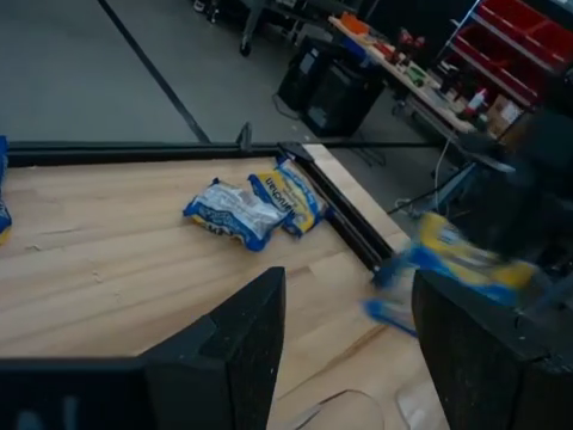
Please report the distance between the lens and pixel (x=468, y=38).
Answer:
About 3.79 metres from the camera.
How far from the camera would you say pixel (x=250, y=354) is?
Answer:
It's roughly 0.07 metres from the lens.
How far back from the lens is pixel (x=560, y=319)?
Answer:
Estimated at 2.75 metres.
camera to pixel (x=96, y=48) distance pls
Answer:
I'd say 2.47 metres.
